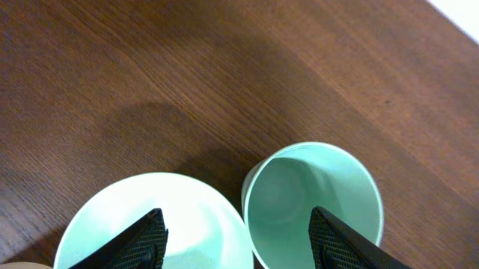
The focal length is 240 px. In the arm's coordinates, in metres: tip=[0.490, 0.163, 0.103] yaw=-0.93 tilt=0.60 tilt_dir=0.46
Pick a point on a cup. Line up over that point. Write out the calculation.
Cup: pixel (273, 201)
Spot straight below the gripper: (226, 198)
Offset right in the picture ≈ 0.043 m
Offset up in the picture ≈ -0.009 m
Picture right, in the arm's axes = (cos(yaw), sin(yaw)) = (cos(-0.93), sin(-0.93)) = (0.598, -0.802)
Picture up, in the arm's axes = (-sin(yaw), cos(yaw)) = (0.802, 0.598)
Move = offset right × picture right + offset up × picture up = 0.043 × (0.598, -0.802) + (-0.009) × (0.802, 0.598) = (0.018, -0.040) m
Goal = tip + move = (0.490, 0.163) + (0.018, -0.040) = (0.508, 0.123) m
Length of the move = √(0.018² + (-0.040)²) = 0.044 m
Already lined up (within 0.02 m)? 0.044 ≥ 0.02, so no
